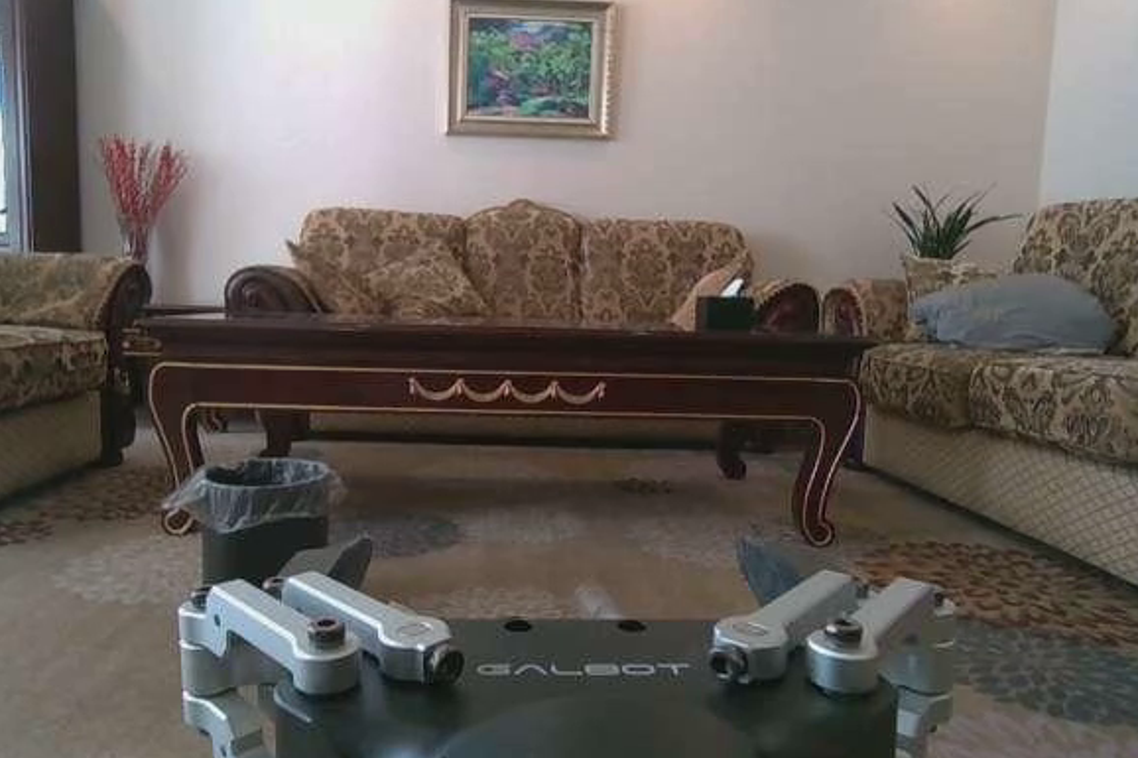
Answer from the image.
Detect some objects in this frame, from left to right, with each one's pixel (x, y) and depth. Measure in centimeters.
red decorative branches: [140, 178]; 361.6 cm
black trash can: [252, 514]; 125.7 cm
patterned cushion: [353, 243]; 347.7 cm
patterned cushion: [426, 284]; 329.1 cm
patterned cushion: [522, 256]; 350.7 cm
patterned sofa: [528, 260]; 350.6 cm
patterned cushion: [632, 270]; 348.7 cm
black tissue box: [711, 314]; 194.4 cm
patterned cushion: [924, 276]; 255.4 cm
patterned cushion: [928, 382]; 212.5 cm
green potted plant: [940, 229]; 355.2 cm
gray pillow: [1020, 312]; 218.6 cm

